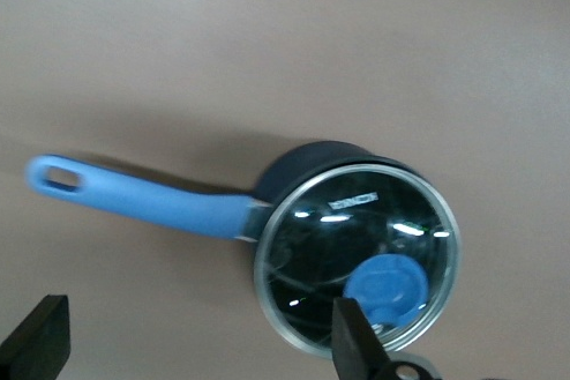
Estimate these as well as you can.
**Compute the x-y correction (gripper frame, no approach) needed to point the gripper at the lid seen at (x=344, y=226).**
Move 10 centimetres right and 3 centimetres down.

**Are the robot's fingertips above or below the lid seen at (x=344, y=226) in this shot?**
The robot's fingertips appear below the lid seen at (x=344, y=226) in the shot.

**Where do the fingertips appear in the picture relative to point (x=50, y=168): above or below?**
In the picture, the fingertips are below point (x=50, y=168).

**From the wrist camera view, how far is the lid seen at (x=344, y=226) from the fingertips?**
23 centimetres in a straight line.

